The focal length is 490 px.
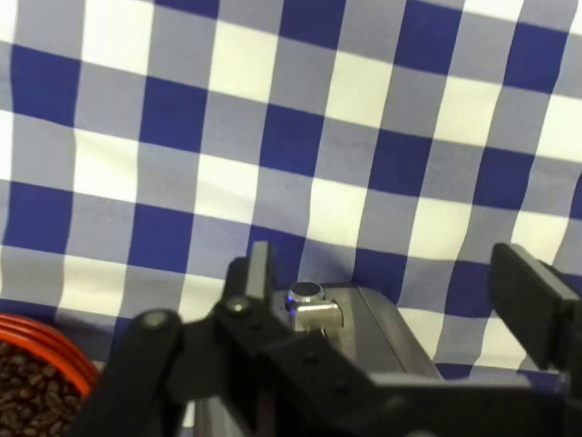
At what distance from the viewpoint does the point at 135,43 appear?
12.46 inches

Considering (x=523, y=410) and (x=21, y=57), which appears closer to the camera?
(x=523, y=410)

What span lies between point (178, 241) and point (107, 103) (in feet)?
0.345

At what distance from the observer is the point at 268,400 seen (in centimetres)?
9.8

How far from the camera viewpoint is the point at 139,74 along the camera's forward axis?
12.66 inches

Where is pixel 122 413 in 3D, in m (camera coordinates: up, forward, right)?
(-0.034, 0.086, -0.029)

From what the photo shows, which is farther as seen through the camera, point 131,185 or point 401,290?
point 401,290

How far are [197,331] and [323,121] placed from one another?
25.1cm

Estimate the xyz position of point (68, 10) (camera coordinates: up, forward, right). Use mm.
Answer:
(130, 306, -139)

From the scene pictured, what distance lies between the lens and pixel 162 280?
36.0cm

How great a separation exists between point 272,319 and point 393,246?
0.902 ft

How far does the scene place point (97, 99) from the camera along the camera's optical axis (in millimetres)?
322

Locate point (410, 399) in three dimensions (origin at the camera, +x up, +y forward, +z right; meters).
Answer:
(-0.031, 0.086, 0.021)

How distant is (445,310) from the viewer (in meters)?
0.398

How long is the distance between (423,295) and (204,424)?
0.204 meters

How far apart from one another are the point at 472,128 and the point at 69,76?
28.1cm

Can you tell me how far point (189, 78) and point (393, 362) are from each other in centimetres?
21.8

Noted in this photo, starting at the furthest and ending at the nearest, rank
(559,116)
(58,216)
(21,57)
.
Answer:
(559,116) → (58,216) → (21,57)

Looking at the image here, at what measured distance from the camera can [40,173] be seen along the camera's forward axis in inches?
12.96

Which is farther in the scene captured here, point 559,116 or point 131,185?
point 559,116

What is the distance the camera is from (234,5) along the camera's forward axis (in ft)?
1.045

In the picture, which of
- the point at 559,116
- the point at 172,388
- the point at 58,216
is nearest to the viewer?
the point at 172,388

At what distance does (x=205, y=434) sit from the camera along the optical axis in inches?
10.17
